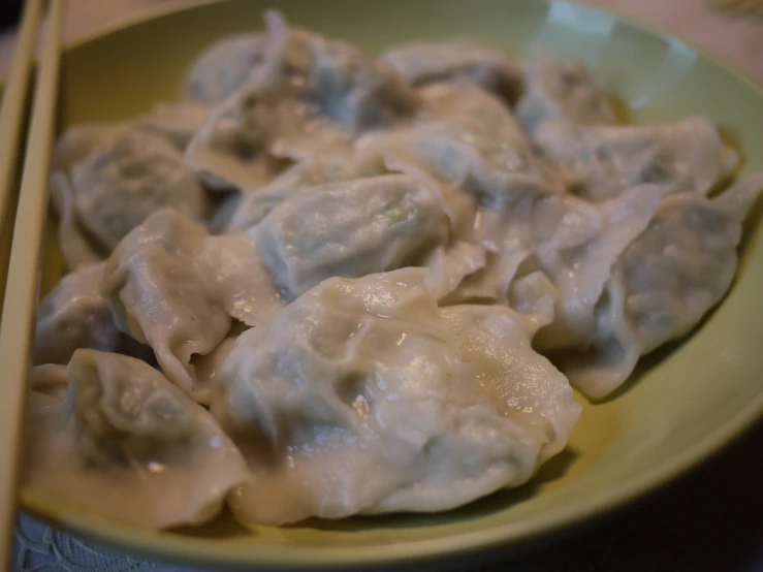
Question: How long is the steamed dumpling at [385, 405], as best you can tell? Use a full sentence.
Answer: Based on the photo, the length of the steamed dumpling at [385, 405] is estimated at 7.3cm.

